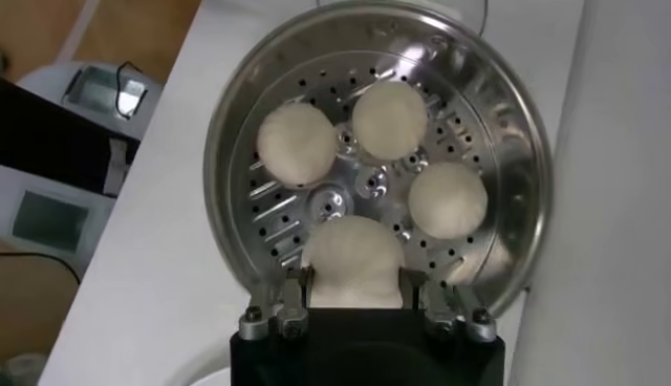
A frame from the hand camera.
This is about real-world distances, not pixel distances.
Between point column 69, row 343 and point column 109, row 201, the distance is 24.3 inches.
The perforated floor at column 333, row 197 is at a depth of 13.6 inches.
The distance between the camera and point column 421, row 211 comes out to 12.9 inches.
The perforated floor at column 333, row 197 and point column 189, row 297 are 10.0 inches apart.
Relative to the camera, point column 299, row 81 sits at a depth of 14.0 inches.
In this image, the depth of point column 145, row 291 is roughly 17.5 inches.
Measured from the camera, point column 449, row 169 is 12.8 inches away.
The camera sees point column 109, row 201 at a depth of 37.0 inches.
